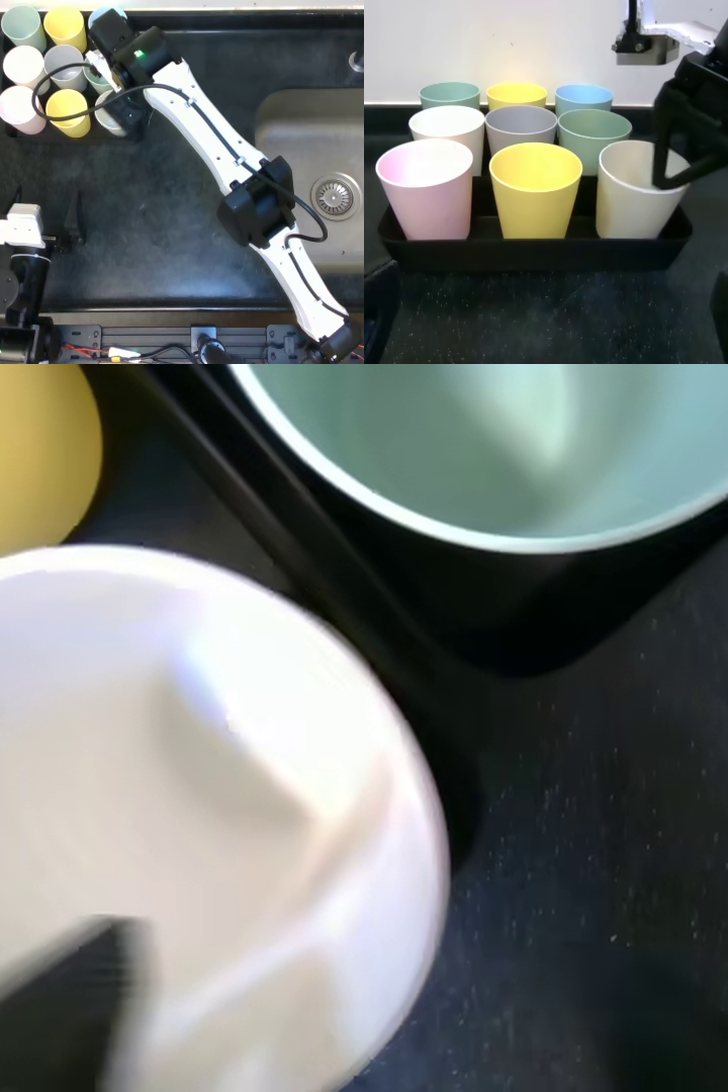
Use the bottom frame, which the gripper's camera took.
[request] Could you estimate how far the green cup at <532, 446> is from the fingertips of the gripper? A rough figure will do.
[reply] roughly 0.13 m
